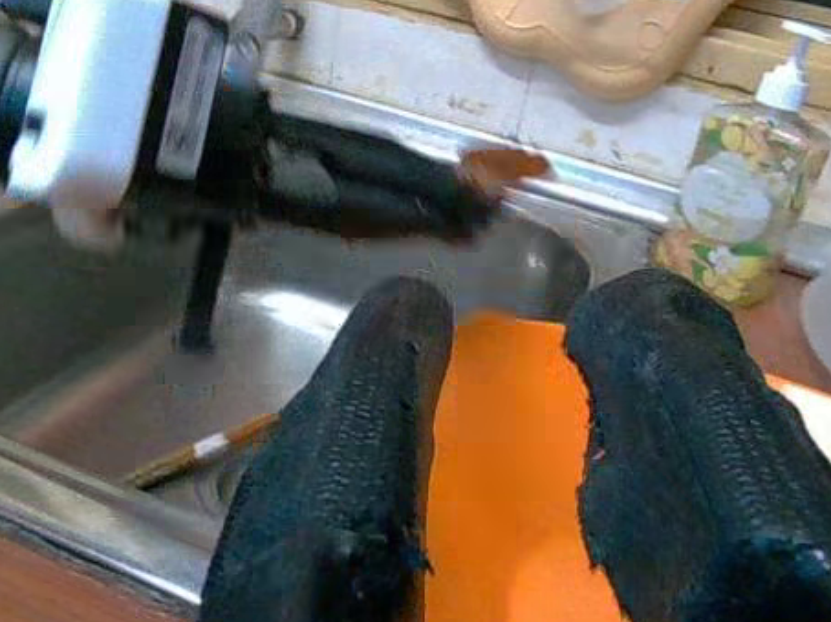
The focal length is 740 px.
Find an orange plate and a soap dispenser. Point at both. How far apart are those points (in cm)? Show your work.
Orange plate: pixel (517, 604), depth ≈ 23.3 cm
Soap dispenser: pixel (760, 156), depth ≈ 46.2 cm
Difference in the image plane ≈ 23.8 cm
Depth difference = 46.2 − 23.3 = 22.9 cm
Total distance = √(difference in the image plane² + depth difference²) = √(23.8² + 22.9²) = 33.0 cm
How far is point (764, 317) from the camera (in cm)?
47.7
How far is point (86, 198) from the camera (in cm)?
16.1
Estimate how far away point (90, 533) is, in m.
0.23
